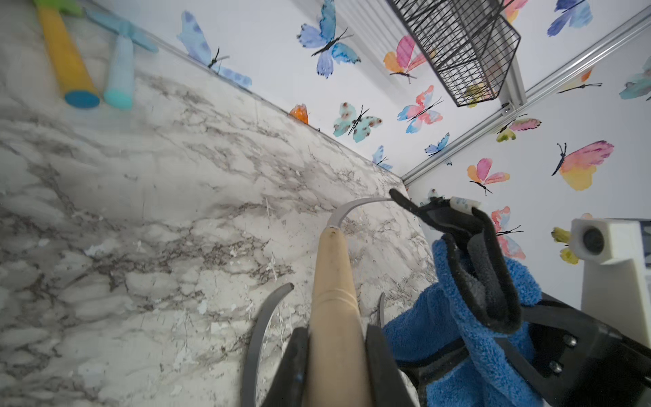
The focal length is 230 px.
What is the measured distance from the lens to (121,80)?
0.269m

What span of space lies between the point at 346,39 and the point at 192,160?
364 millimetres

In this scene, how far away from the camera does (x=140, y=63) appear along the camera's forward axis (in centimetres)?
31.5

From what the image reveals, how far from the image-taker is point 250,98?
0.446 m

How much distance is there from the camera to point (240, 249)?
29.1cm

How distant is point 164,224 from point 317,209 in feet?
0.814

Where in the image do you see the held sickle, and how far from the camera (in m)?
[332, 282], 0.107 m

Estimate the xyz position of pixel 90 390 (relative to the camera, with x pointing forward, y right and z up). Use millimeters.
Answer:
(163, -171, -123)

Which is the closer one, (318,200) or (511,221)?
(318,200)

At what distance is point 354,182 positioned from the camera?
23.35 inches

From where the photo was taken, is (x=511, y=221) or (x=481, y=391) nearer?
(x=481, y=391)

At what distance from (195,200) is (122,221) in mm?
72

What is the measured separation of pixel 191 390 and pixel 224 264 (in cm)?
11.1

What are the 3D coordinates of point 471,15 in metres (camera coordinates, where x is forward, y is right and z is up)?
(0.419, 0.261, 0.330)

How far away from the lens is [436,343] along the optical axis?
0.635 feet

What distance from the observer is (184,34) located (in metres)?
0.376

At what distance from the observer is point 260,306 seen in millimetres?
275

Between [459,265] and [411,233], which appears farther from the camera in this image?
[411,233]
